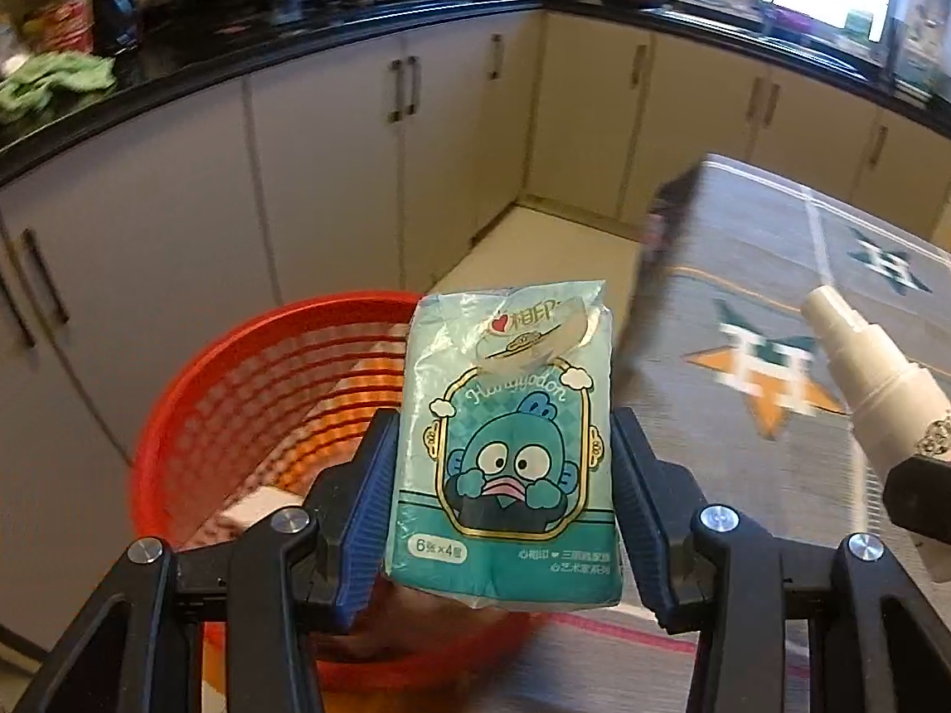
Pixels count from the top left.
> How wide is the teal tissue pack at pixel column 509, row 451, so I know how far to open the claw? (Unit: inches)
The teal tissue pack at pixel column 509, row 451: about 1.8in.
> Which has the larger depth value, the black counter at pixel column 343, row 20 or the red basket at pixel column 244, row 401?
Probably the black counter.
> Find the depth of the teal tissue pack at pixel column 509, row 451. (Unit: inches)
About 4.2in from the camera.
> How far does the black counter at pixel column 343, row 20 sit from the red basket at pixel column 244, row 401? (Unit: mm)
Approximately 725mm.
